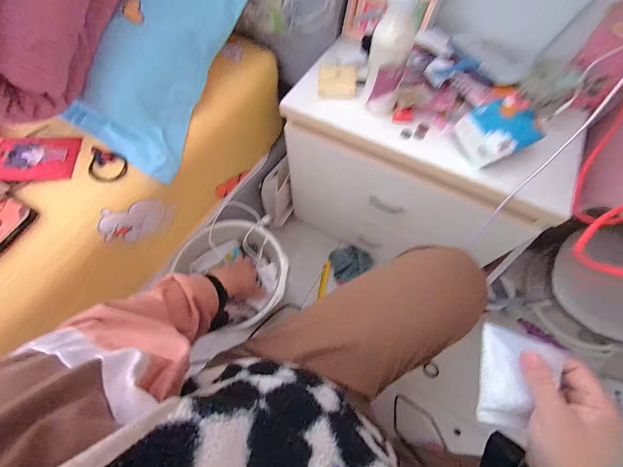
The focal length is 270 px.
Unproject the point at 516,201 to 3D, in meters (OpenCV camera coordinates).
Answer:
(0.329, -0.051, 0.433)

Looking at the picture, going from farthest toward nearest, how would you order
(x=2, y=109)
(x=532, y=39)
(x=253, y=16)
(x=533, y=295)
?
(x=533, y=295) > (x=532, y=39) > (x=253, y=16) > (x=2, y=109)

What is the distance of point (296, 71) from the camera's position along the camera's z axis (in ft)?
1.963

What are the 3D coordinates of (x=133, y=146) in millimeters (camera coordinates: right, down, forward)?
(-295, -145, 450)

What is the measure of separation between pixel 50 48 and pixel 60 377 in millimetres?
446

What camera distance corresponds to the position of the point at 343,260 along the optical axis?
855 millimetres

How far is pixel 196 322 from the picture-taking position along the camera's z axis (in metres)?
0.390

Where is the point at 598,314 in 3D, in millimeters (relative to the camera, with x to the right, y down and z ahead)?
(661, 188, 622)

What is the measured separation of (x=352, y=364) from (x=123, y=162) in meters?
0.480

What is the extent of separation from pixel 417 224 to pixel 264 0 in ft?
1.699

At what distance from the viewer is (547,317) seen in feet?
2.436

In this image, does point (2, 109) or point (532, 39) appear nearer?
point (2, 109)

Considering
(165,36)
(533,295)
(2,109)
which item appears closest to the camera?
(2,109)

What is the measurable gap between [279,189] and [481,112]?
452 millimetres

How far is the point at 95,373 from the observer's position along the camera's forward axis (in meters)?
0.157

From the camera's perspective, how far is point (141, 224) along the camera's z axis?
48.7cm

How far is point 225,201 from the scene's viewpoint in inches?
26.13

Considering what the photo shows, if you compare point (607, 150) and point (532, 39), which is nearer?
point (607, 150)

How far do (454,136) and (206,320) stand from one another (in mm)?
505

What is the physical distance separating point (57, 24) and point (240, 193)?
412 millimetres

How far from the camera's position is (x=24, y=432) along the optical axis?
112 mm

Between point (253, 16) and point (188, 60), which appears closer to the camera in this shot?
point (188, 60)

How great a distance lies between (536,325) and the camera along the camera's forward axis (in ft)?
2.519
